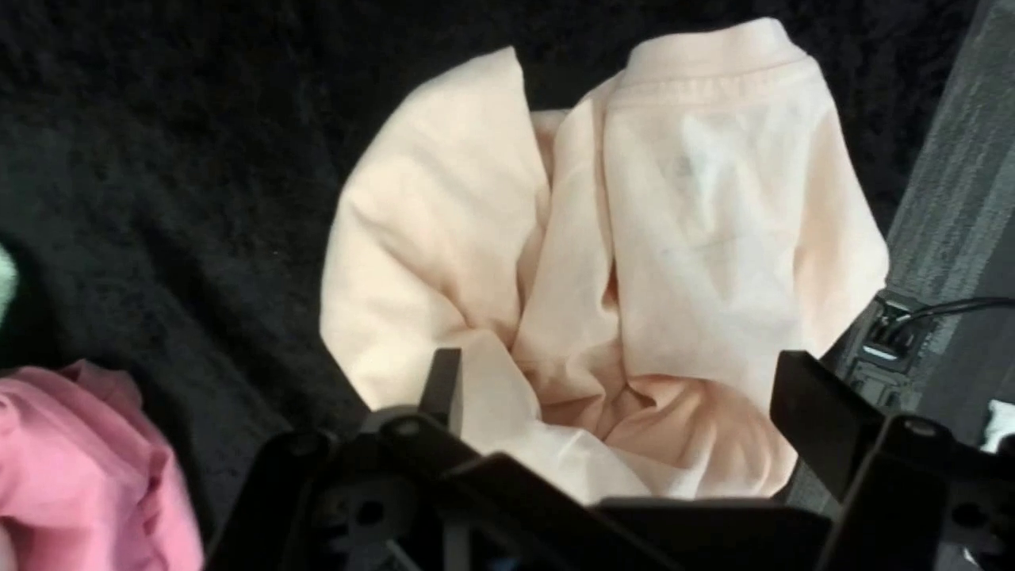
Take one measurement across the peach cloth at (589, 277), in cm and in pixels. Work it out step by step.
True size ≈ 23.2 cm
Opposite edges: (322, 308), (884, 243)
Apparent size = √((884 − 322)² + (308 − 243)²) = 566 px
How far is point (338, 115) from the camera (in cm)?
25.1
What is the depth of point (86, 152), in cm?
24.7
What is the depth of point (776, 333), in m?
0.221
